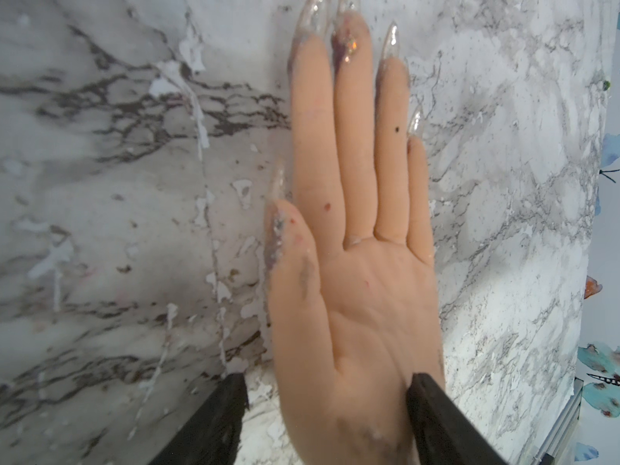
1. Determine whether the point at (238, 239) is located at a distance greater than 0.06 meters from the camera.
yes
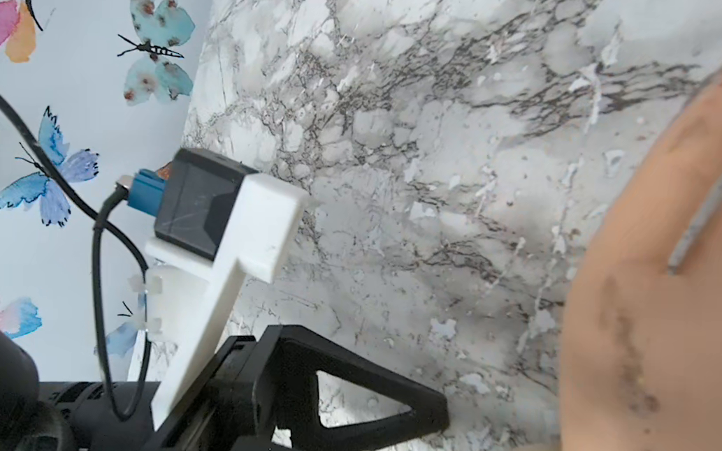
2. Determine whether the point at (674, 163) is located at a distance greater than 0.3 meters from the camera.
no
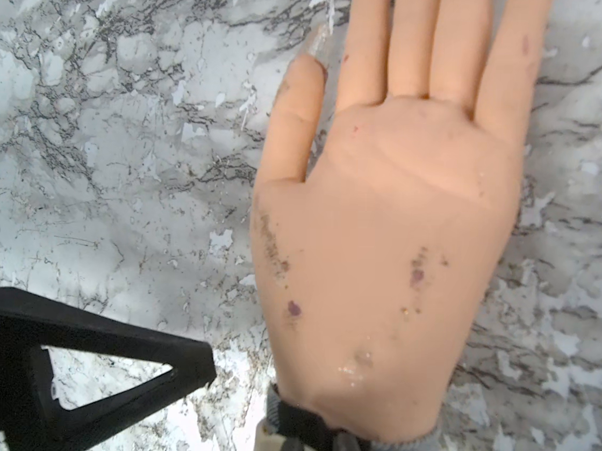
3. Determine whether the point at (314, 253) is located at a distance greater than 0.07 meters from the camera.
yes
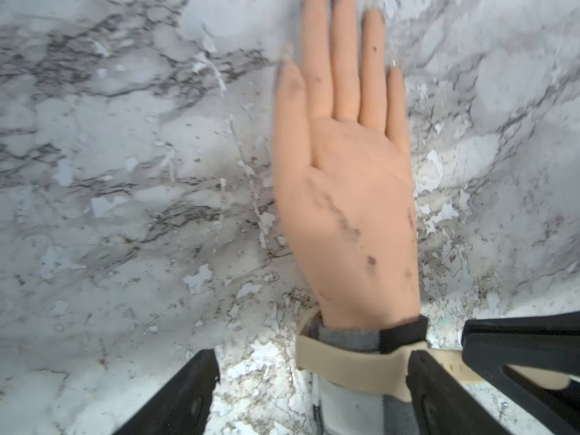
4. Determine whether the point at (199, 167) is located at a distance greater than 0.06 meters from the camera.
yes
